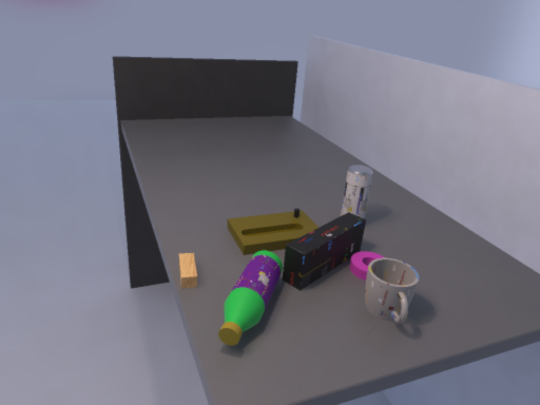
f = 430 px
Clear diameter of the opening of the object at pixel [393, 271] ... 0.070 m
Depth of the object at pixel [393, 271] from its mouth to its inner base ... 0.066 m
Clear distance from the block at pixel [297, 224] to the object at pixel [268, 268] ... 0.066 m
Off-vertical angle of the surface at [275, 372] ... 90°
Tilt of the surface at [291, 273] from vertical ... 0°
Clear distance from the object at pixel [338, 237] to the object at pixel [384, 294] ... 0.083 m
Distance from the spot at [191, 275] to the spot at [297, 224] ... 0.283 m
